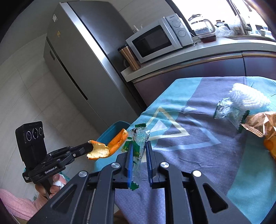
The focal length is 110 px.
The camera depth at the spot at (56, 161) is 12.2 cm.
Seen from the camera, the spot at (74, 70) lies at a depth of 72.8 cm.
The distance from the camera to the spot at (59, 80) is 98.6 cm.
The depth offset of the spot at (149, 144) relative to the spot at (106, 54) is -49.1 cm.
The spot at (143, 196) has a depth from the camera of 14.2 cm.
